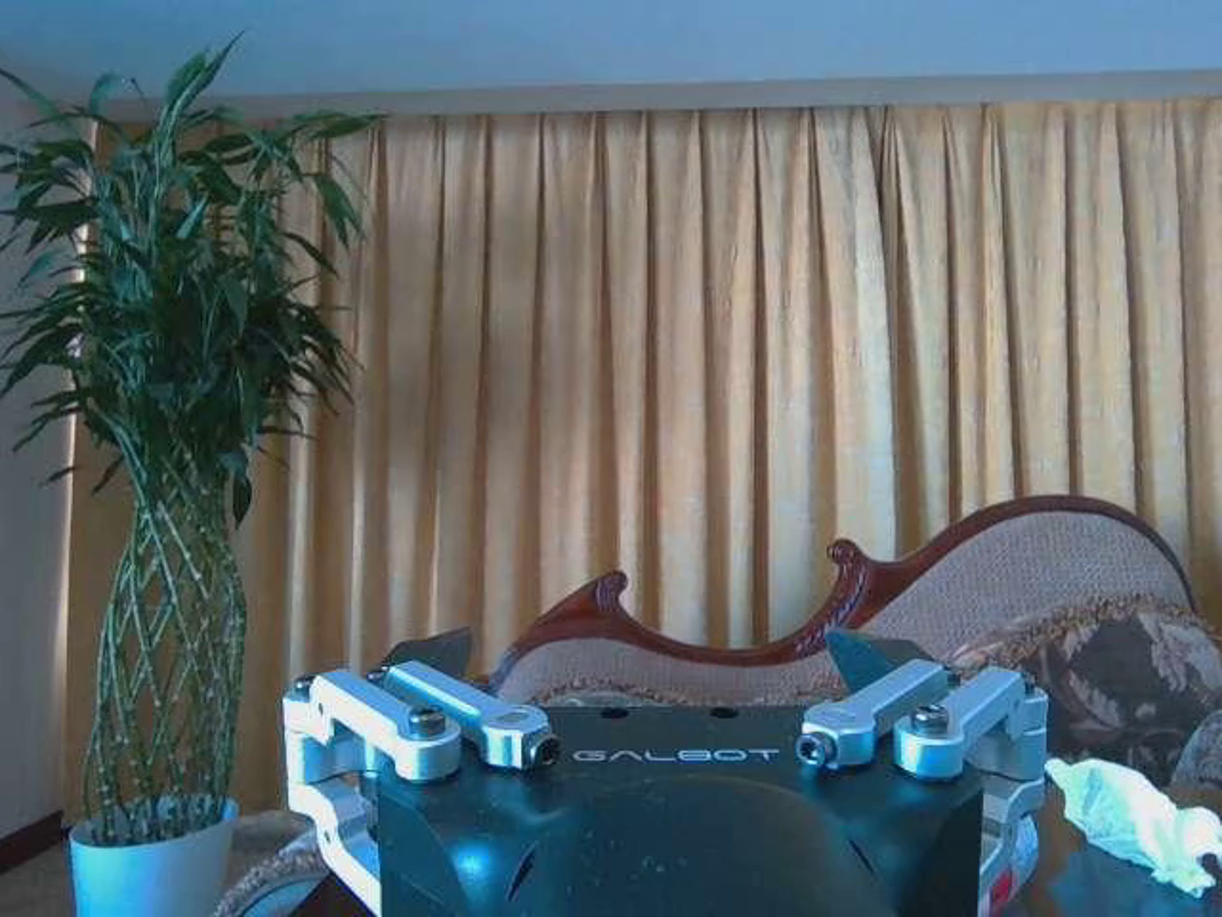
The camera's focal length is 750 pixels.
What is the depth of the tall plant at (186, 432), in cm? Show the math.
Real size ≈ 169.5 cm
Edges: (186, 63), (186, 831)
Apparent size = 831 − 63 = 768 px
Depth = focal length × real size / apparent size = 750 × 169.5 / 768 = 165.5 cm
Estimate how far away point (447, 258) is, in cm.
245.3
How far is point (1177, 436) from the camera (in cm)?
230.9
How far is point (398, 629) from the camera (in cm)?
237.7
